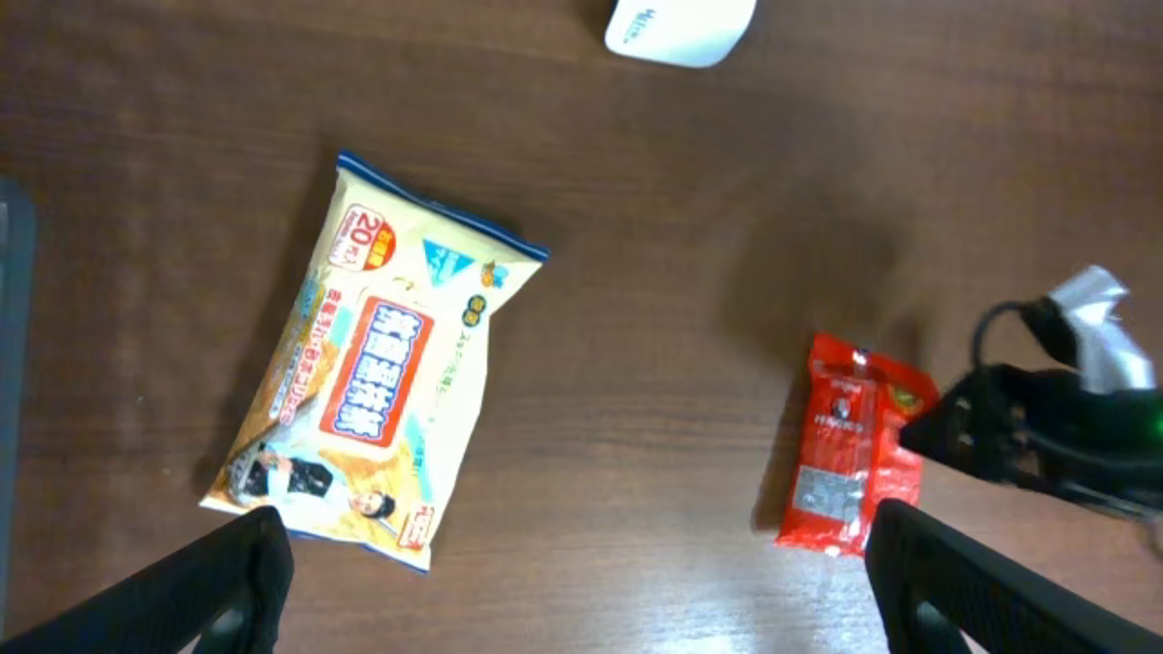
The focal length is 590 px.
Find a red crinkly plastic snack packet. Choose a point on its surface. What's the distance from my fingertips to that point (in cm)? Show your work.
Where the fingertips would meet: at (575, 537), depth ≈ 9.5 cm
Red crinkly plastic snack packet: at (858, 469), depth ≈ 43.6 cm
Forward = object depth − fingertip depth = 43.6 − 9.5 = 34.1 cm
Right of the fingertips ≈ 20.7 cm
Down from the fingertips ≈ 7.1 cm
Distance = √(forward² + right² + down²) = √(34.1² + 20.7² + 7.1²) = 40.5 cm
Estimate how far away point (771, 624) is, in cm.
44.3
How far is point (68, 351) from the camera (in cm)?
33.7
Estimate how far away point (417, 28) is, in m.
0.389
